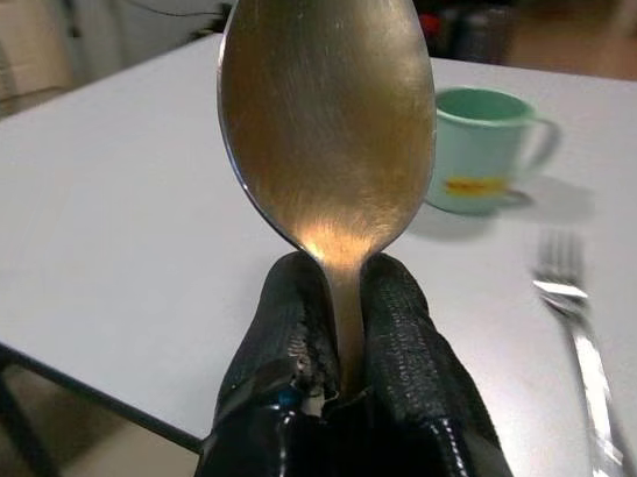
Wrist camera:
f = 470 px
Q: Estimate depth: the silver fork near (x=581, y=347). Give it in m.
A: About 0.25 m from the camera.
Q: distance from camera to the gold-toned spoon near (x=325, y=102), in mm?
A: About 104 mm from the camera.
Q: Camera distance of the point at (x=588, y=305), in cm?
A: Around 27 cm.
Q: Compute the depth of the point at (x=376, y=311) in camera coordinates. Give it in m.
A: 0.08 m, roughly.
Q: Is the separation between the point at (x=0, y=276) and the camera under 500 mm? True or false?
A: True.
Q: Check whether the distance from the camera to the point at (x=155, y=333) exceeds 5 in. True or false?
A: True.
